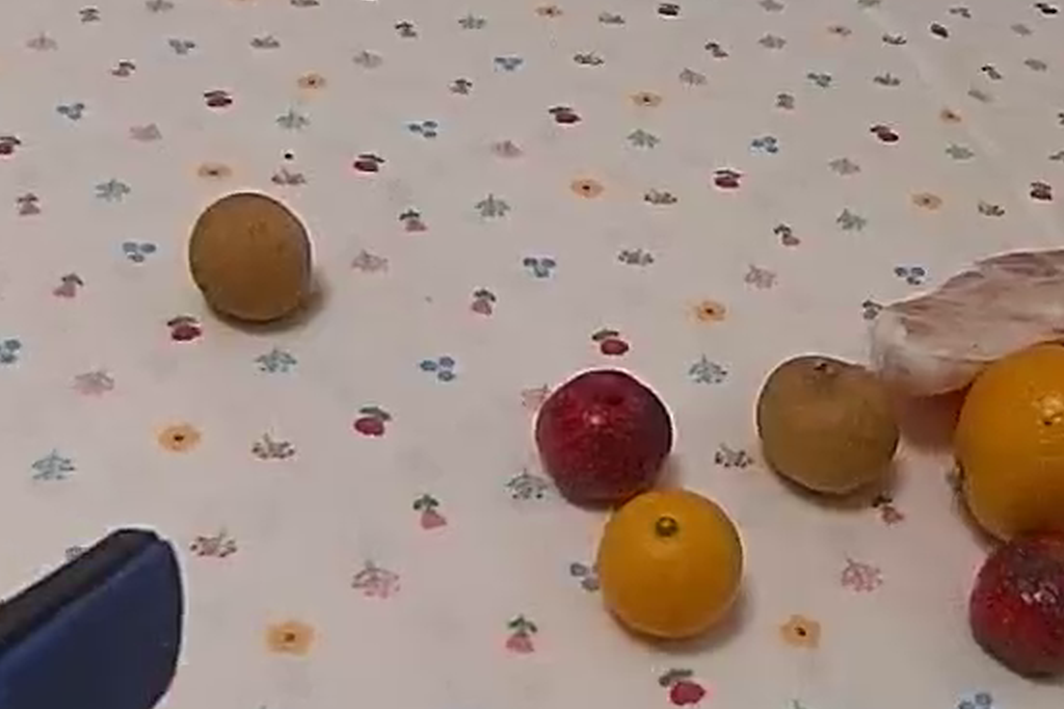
Facing the camera, which way do I nudge the brown fruit located at (249,253) so it gets nearer the dark red fruit located at (1032,575), my right or left?
left
If this shot were displayed mirrored, like a selfie preview, is the brown fruit located at (249,253) on the left or right of the dark red fruit located at (1032,575)?
right
